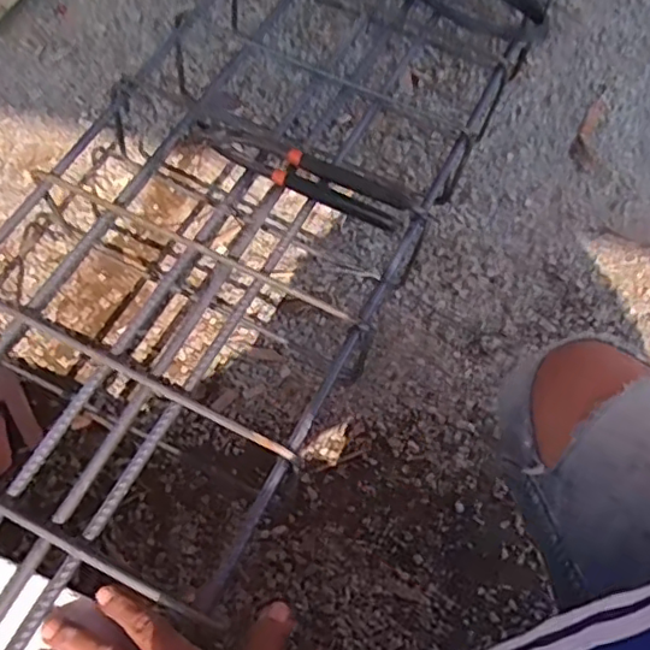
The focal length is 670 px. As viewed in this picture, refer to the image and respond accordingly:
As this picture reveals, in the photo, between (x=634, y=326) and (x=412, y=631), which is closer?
(x=412, y=631)

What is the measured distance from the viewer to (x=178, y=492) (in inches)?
27.41

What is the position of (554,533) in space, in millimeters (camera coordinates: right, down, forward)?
(154, 140, 452)

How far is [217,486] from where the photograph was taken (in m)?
0.70

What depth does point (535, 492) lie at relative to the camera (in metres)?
0.47

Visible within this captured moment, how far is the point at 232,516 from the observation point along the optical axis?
683 mm

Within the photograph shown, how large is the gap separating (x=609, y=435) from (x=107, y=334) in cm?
55.9

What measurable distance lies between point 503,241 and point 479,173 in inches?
4.28

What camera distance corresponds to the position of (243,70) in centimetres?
95.9

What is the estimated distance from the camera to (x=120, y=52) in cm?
96.7

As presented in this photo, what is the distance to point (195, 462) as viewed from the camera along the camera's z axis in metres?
0.71

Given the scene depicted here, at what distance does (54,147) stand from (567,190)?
682 mm

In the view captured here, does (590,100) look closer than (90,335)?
No

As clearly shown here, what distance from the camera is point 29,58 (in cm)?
95.1

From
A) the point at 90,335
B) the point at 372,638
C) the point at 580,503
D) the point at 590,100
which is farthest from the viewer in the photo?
the point at 590,100

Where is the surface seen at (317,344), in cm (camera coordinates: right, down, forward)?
(-0.9, 2.3, 78.2)

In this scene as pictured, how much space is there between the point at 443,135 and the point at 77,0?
1.905 ft

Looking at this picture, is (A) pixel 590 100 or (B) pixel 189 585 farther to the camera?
(A) pixel 590 100

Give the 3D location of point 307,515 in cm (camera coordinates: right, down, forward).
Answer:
(-1.8, 19.5, 68.8)

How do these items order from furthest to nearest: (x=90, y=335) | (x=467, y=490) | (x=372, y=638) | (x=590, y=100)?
(x=590, y=100) > (x=90, y=335) > (x=467, y=490) > (x=372, y=638)

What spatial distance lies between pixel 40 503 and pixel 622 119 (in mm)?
899

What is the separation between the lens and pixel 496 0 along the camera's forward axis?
799mm

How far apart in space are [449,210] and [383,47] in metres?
0.30
